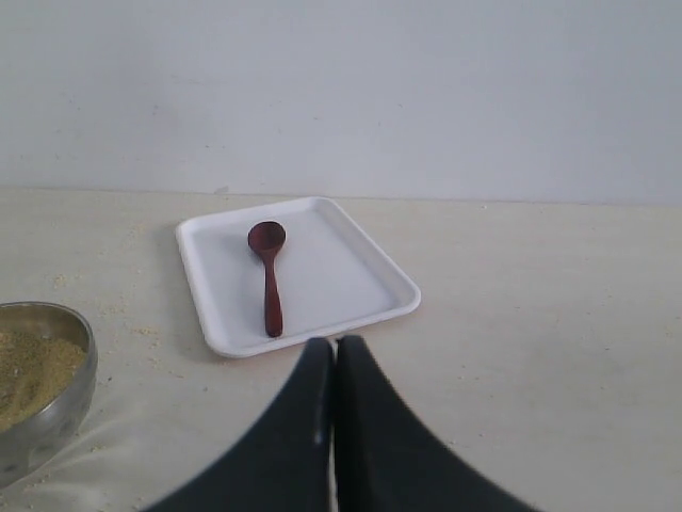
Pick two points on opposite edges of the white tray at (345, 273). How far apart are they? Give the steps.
Real size ≈ 19.5 cm
Opposite edges: (192, 294), (378, 247)
Size in pixels = √((378 − 192)² + (294 − 247)²) = 192 px
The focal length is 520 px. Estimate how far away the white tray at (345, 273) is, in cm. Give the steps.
Distance = focal length × real size ÷ size in pixels = 520 × 19.5 ÷ 192 = 52.8 cm
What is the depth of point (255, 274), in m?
0.531
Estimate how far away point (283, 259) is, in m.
0.556
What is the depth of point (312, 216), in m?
0.650
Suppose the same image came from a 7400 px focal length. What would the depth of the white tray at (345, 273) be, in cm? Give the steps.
Distance = focal length × real size ÷ size in pixels = 7400 × 19.5 ÷ 192 = 751.6 cm
